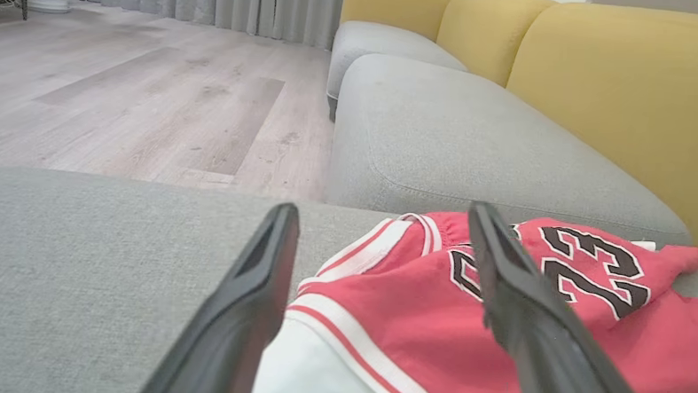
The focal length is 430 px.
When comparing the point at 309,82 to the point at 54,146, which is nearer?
the point at 54,146

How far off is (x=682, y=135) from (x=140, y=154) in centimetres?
130.1

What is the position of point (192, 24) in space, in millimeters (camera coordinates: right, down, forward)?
(-1170, -1296, 3278)

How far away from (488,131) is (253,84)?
1587mm

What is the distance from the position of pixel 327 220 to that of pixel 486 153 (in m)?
0.385

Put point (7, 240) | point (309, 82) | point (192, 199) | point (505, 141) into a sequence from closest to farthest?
1. point (7, 240)
2. point (192, 199)
3. point (505, 141)
4. point (309, 82)

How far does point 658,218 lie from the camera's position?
0.642m

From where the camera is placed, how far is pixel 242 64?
96.51 inches

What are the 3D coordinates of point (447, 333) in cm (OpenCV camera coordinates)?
(5.1, 7.1, 22.3)

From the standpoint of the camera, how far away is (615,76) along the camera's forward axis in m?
0.966

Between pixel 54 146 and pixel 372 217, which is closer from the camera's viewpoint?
pixel 372 217

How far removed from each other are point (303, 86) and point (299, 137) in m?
0.770

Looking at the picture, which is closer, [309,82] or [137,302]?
[137,302]

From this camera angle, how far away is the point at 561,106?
1173 mm

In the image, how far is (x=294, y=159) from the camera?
141.0 centimetres

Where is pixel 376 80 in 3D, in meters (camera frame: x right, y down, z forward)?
(0.070, -0.295, 1.086)

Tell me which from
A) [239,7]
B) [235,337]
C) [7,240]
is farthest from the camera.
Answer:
[239,7]

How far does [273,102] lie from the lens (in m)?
1.916

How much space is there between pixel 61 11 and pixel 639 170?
3.243 m

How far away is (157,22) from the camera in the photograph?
10.243 ft

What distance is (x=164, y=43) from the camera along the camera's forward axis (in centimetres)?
254.9

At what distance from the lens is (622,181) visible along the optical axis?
72.1 cm

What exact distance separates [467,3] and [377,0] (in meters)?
0.647
